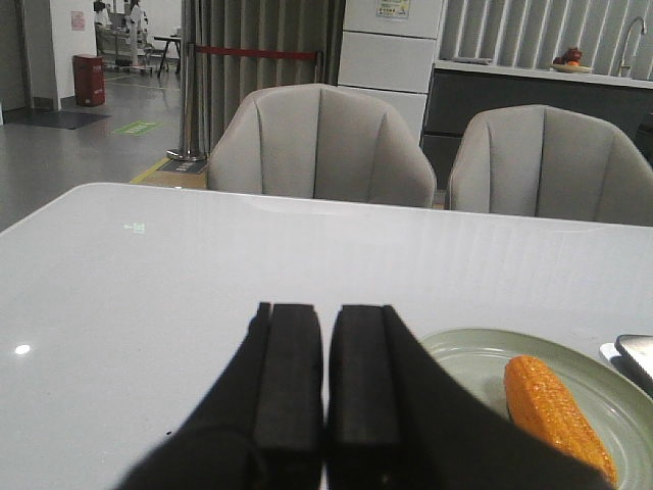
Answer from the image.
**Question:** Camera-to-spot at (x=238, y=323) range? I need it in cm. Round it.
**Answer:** 49

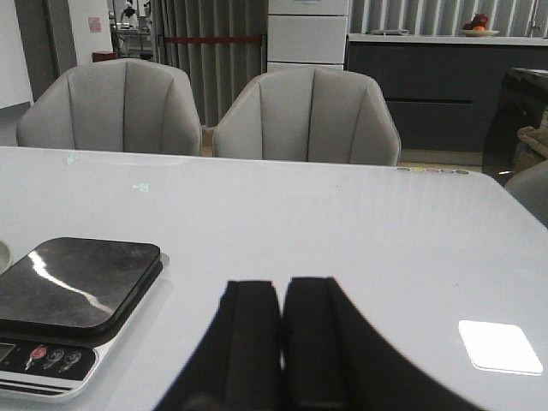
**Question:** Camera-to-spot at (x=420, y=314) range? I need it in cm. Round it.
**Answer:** 43

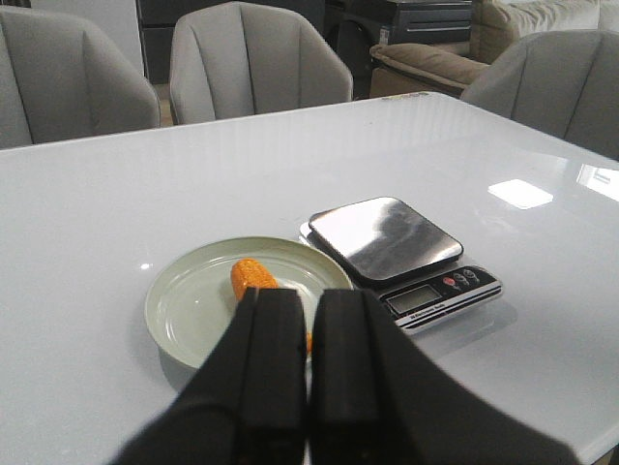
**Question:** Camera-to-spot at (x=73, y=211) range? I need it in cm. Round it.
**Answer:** 63

